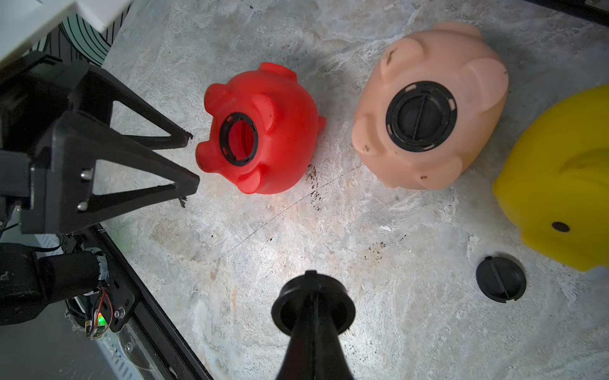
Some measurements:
Question: To nest the yellow piggy bank at (560, 184) onto the black plug, which horizontal direction must the yellow piggy bank at (560, 184) move as the camera sees it: left or right?
Answer: Left

Question: Which is horizontally closer to the left edge of the image, the yellow piggy bank at (560, 184) or the black plug?
Answer: The black plug

Question: After mirroring the image top-to-bottom, which would appear higher, the black plug or the peach-pink piggy bank at (428, 125)?
Answer: The black plug

Question: Would a sideways shift to the camera's left take the gripper away from or toward the peach-pink piggy bank at (428, 125)?
Answer: Away from

